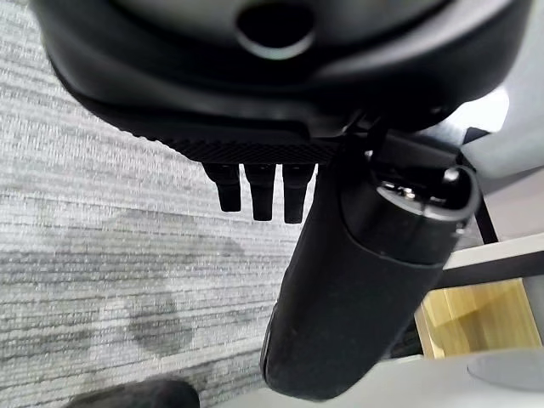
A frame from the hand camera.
**Depth reading at the spot at 278,341?
A: 4.0cm
B: 2.2cm
C: 7.2cm**
C

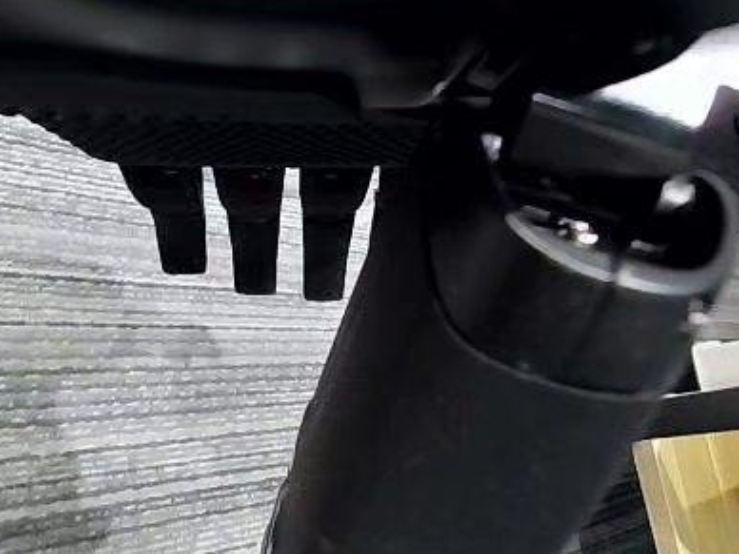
**Depth reading at the spot at 42,111?
A: 9.1cm
B: 6.3cm**
B

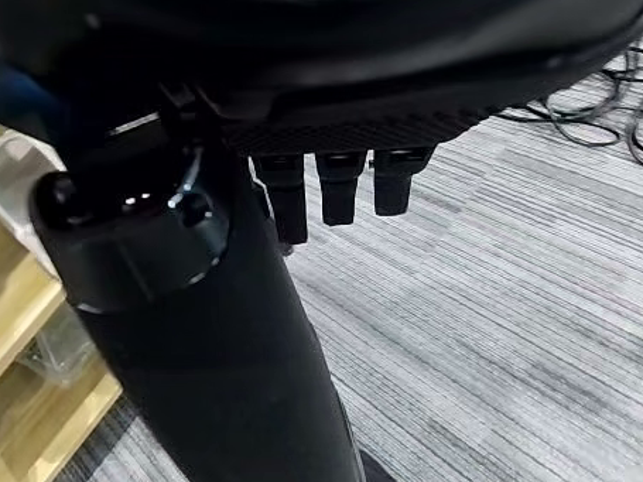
**Depth reading at the spot at 614,20?
A: 7.5cm
B: 2.1cm
C: 4.9cm
D: 3.3cm**
C

